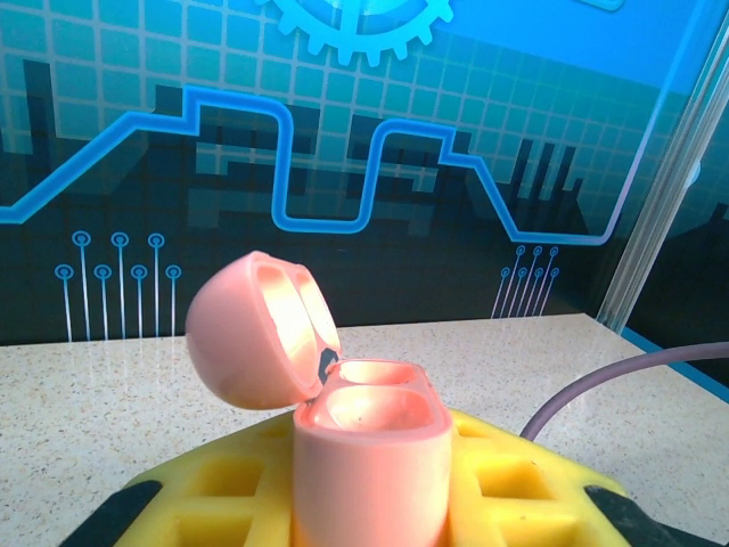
**Question:** For my depth test, please say which of point 9,316 and the open-lidded pink case near 371,456 is the farther object.
**Answer:** Looks like point 9,316.

**Question:** What's the front-to-back distance from point 406,26 to point 570,258, relative to the camera?
**Answer:** About 0.259 metres further away.

**Question:** checking depth order, point 352,35 or point 26,59 nearer the camera?
**Answer:** Point 26,59 is nearer the lens.

**Question:** What's the camera depth reading for point 672,318?
**Answer:** Depth: 0.769 metres.

**Question:** So how far away from us is point 8,188 in this picture?
**Answer:** About 0.433 metres from the camera.

